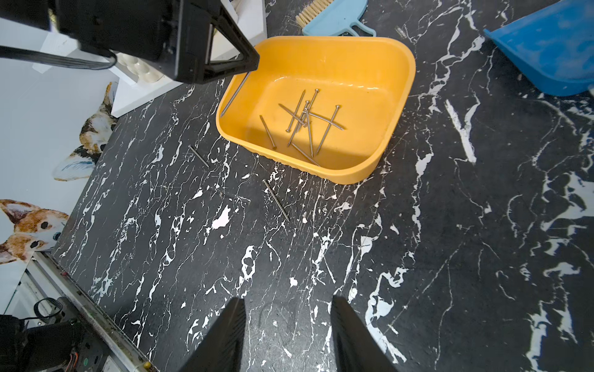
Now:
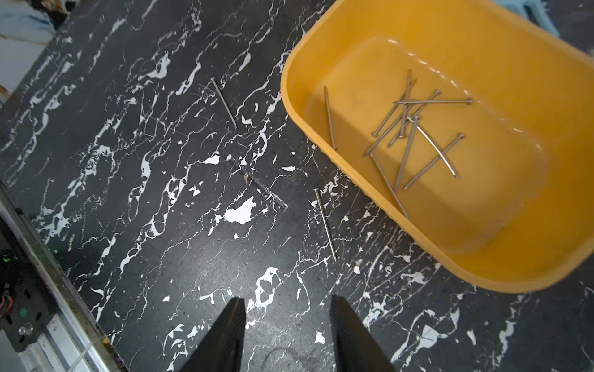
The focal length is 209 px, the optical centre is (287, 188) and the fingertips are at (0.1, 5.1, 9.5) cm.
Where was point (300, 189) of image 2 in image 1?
[256, 185]
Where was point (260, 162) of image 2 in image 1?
[227, 181]
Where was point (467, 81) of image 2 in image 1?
[333, 77]
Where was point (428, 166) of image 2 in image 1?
[326, 133]
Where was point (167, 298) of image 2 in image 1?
[184, 304]
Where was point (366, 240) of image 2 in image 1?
[305, 197]
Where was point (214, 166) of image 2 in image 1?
[200, 197]
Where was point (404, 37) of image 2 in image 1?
[291, 71]
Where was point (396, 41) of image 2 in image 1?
[287, 75]
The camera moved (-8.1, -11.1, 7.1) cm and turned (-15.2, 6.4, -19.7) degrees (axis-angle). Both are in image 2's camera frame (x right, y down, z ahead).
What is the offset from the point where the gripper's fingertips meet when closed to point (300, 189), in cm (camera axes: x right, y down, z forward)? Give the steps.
Match in image 1: (256, 185)
Lens distortion: small
With the camera's turn undone = (256, 185) rotated by (15.2, -6.4, 19.7) degrees = (243, 113)
Parallax in y = 113 - 189 = -76 px
Pixels from centre = 113 - 188 = -75 px
Depth = (focal length * move down - pixels from centre * move ahead) / parallax = (209 * (-11.1) - (-75) * 7.1) / (-76) = (-2319.9 - (-532.5)) / (-76) = -1787.4 / (-76) = 23.5 cm
Right of the camera = (x - centre x) * depth / focal length = (300 - 287) * 23.5 / 209 = 1.5 cm
Down from the camera = (y - centre y) * depth / focal length = (189 - 188) * 23.5 / 209 = 0.1 cm
Offset = (right, down, depth) - fingertips = (1.5, 0.1, 23.5) - (0.1, 5.1, 9.5) = (1.4, -5.0, 14.0) cm
Between the fingers? no
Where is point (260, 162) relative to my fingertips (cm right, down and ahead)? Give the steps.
Match in image 1: (227, 181)
Lens distortion: small
With the camera's turn undone = (227, 181) rotated by (15.2, -6.4, 19.7) degrees = (213, 97)
Parallax in y = 97 - 162 = -65 px
Pixels from centre = 97 - 188 = -91 px
Depth = (focal length * move down - pixels from centre * move ahead) / parallax = (209 * (-11.1) - (-91) * 7.1) / (-65) = (-2319.9 - (-646.1)) / (-65) = -1673.8 / (-65) = 25.8 cm
Right of the camera ≈ -3.4 cm
Down from the camera ≈ -3.0 cm
Offset = (right, down, depth) - fingertips = (-3.4, -3.0, 25.8) - (0.1, 5.1, 9.5) = (-3.5, -8.1, 16.3) cm
Between the fingers? no
